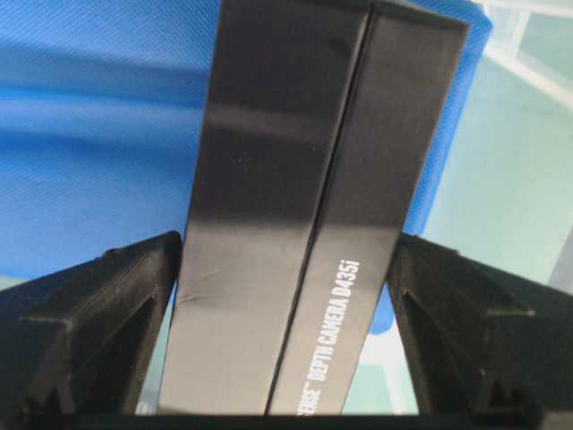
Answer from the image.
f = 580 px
Query: Is distance camera to the black box near (295,206) smaller than 18 centimetres? Return a boolean.
Result: true
Query: Please compare the point at (160,289) and the point at (488,310) and say which is nearer to the camera.
Result: It's the point at (488,310).
Query: How far away from the viewer does the point at (226,346) sit (centimetres)?
Result: Around 15.7 centimetres.
Query: Depth estimate for the point at (487,291), please. [centimetres]
Result: 10.1 centimetres or so.
Query: how much behind the point at (102,389) is the point at (183,262)
[centimetres]
Result: My estimate is 2.9 centimetres.
Query: Determine whether the point at (381,163) is located at a distance greater than 20 centimetres from the camera. Return a boolean.
Result: false
